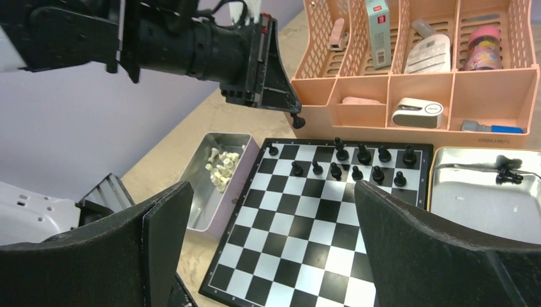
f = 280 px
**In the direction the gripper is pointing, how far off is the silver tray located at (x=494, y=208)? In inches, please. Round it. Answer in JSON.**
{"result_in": 3}

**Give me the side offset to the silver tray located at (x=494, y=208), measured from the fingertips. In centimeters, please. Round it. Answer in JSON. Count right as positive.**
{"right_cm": 26}

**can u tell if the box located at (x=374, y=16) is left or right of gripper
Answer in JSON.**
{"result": "right"}

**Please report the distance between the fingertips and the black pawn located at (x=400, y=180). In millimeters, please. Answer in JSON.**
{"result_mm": 276}

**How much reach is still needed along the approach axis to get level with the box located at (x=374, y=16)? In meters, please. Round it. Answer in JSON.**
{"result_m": 0.39}

